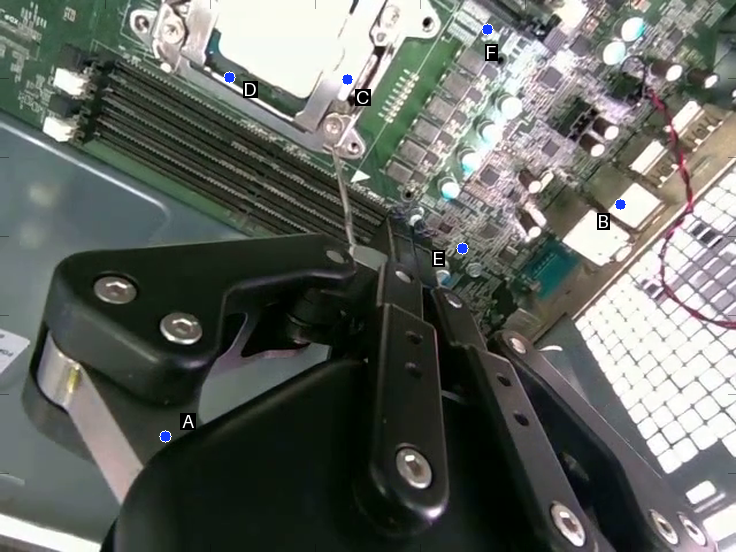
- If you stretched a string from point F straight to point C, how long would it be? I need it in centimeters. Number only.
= 5.6
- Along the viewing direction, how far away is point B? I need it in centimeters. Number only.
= 17.9
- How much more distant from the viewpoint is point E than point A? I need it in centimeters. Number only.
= 15.6
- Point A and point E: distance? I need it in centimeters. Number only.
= 17.7
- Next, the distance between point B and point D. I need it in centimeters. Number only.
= 16.3
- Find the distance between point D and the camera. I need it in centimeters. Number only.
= 17.9
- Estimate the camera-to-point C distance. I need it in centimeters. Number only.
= 17.8
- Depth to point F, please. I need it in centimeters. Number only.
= 17.3
